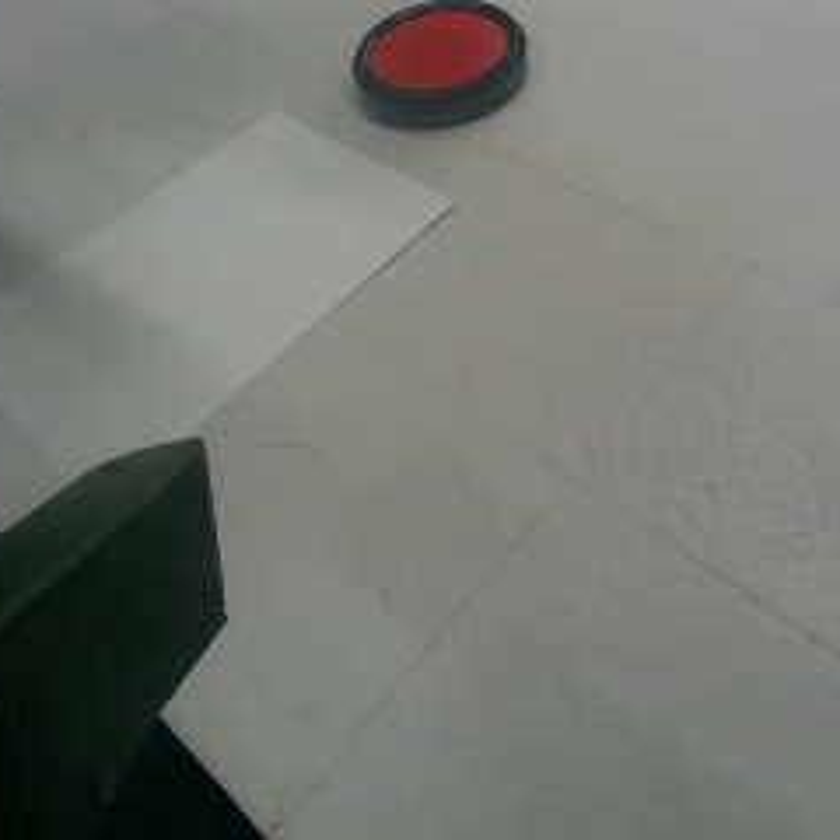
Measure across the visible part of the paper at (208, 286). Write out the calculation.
True size ≈ 14.7 cm
Edge pixels: (14, 419), (382, 169)
Size in the image = √((382 − 14)² + (419 − 169)²) = 445 px
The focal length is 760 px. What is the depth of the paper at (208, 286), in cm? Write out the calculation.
Depth = focal length × true size / size in the image = 760 × 14.7 / 445 = 25.1 cm
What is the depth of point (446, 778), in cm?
16.5
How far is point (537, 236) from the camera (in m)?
0.25
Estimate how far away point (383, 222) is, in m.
0.26
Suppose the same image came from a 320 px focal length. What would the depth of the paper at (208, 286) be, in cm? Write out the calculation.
Depth = focal length × true size / size in the image = 320 × 14.7 / 445 = 10.6 cm
